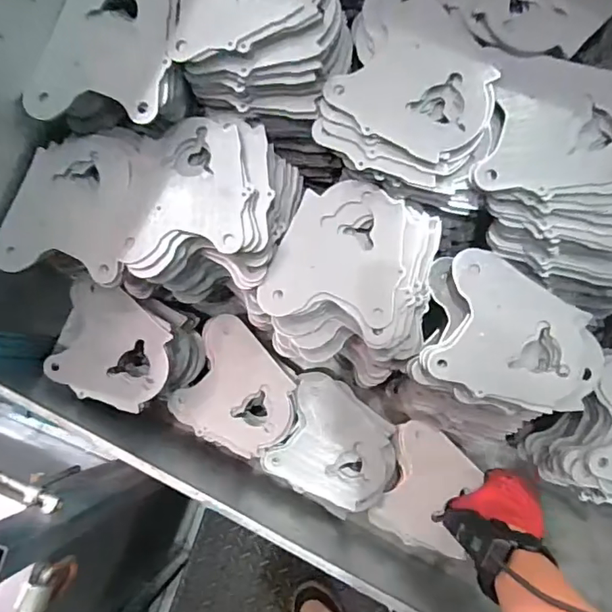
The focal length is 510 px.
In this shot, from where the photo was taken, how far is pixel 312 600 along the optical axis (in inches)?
36.76

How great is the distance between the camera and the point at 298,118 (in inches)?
20.95

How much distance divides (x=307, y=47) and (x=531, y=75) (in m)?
0.210

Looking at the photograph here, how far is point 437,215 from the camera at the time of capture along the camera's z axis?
0.528 meters

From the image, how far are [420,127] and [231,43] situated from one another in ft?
0.617

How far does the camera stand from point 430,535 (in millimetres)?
599

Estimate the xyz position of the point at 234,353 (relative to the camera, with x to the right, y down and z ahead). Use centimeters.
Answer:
(-8.6, 5.9, 61.7)

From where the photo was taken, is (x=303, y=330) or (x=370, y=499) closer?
(x=303, y=330)

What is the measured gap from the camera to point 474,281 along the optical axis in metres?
0.525

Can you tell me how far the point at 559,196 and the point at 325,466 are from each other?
1.245 ft

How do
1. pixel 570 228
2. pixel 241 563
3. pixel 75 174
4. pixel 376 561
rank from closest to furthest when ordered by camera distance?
1. pixel 570 228
2. pixel 75 174
3. pixel 376 561
4. pixel 241 563

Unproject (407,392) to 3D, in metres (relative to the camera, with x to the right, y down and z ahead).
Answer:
(0.120, 0.105, 0.605)

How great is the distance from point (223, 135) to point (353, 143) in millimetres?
131

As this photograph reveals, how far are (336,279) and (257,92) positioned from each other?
19.5 centimetres

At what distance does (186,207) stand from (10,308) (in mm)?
319

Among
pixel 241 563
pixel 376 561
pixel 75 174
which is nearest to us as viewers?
pixel 75 174

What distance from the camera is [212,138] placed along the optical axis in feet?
1.759

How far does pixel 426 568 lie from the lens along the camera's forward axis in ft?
2.118

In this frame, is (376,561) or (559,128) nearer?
(559,128)

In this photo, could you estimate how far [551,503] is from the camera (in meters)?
0.653

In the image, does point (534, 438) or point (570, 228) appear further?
point (534, 438)

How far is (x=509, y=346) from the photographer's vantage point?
1.665 feet

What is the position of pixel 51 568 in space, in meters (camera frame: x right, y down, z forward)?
(-0.275, 0.284, 0.517)
